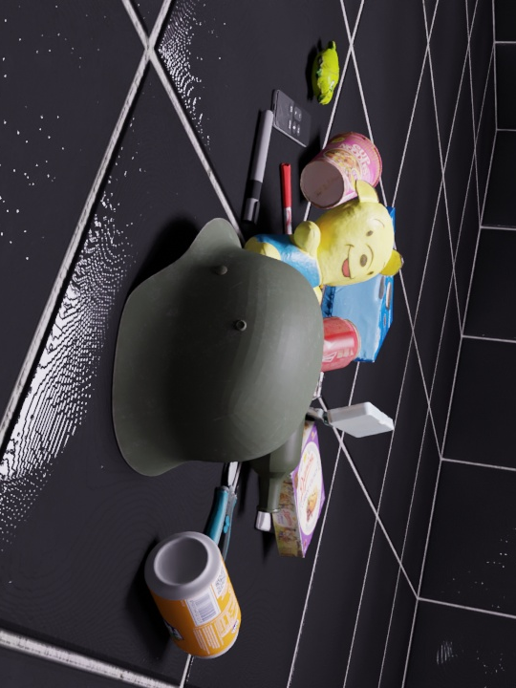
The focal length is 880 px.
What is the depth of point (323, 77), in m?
1.225
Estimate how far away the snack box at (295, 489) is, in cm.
128.4
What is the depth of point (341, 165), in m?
1.213
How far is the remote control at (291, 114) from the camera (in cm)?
116.0
